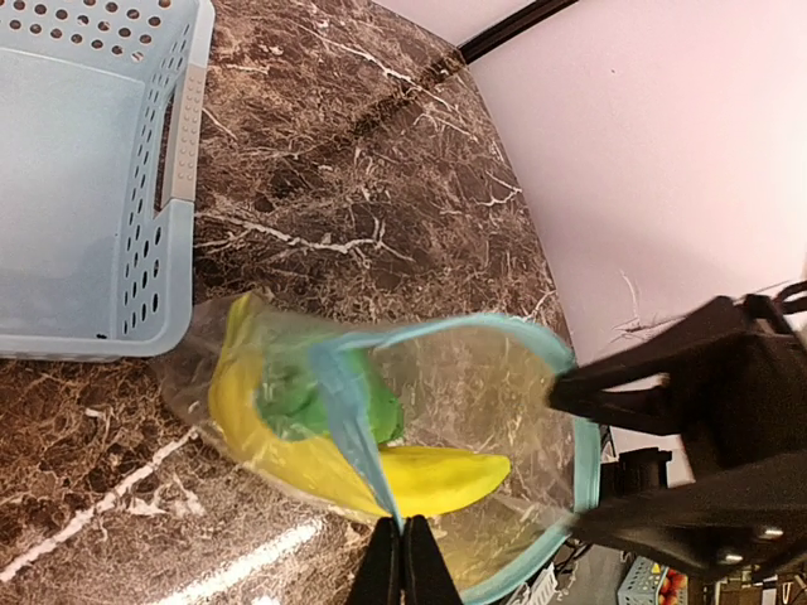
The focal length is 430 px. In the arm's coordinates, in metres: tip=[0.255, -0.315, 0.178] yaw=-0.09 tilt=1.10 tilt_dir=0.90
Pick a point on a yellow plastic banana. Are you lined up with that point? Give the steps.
Yellow plastic banana: at (433, 479)
Where the gripper would land if it went straight down: (176, 494)
Offset right in the image ≈ 0.074 m
Offset up in the image ≈ 0.014 m
Image right, in the arm's axes = (cos(yaw), sin(yaw)) = (cos(-0.09), sin(-0.09)) = (0.996, -0.090)
Image up, in the arm's axes = (-sin(yaw), cos(yaw)) = (0.090, 0.996)
Move = offset right × image right + offset up × image up = 0.074 × (0.996, -0.090) + 0.014 × (0.090, 0.996) = (0.075, 0.007) m
Target = tip + move = (0.255, -0.315) + (0.075, 0.007) = (0.330, -0.308) m
Distance to move = √(0.075² + 0.007²) = 0.075 m
Lined up (within 0.02 m)? 0.075 ≥ 0.02, so no
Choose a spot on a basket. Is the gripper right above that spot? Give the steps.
Basket: at (96, 72)
Where the gripper would land if it went straight down: (176, 494)
Offset right in the image ≈ -0.120 m
Offset up in the image ≈ 0.237 m
Image right, in the arm's axes = (cos(yaw), sin(yaw)) = (cos(-0.09), sin(-0.09)) = (0.996, -0.090)
Image up, in the arm's axes = (-sin(yaw), cos(yaw)) = (0.090, 0.996)
Move = offset right × image right + offset up × image up = -0.120 × (0.996, -0.090) + 0.237 × (0.090, 0.996) = (-0.098, 0.247) m
Target = tip + move = (0.255, -0.315) + (-0.098, 0.247) = (0.157, -0.068) m
Distance to move = √((-0.098)² + 0.247²) = 0.266 m
Lined up (within 0.02 m)? 0.266 ≥ 0.02, so no
